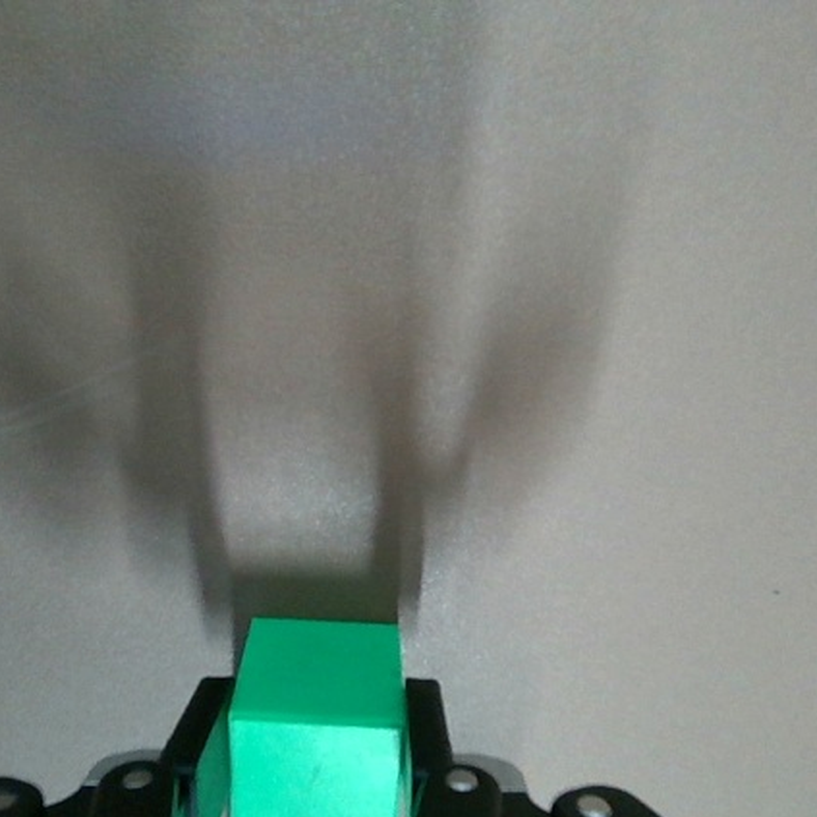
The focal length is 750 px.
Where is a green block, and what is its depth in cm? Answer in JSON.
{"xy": [317, 705], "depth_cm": 14.3}
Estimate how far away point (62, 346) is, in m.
0.150
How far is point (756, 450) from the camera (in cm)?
16.2
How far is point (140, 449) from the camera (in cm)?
15.9
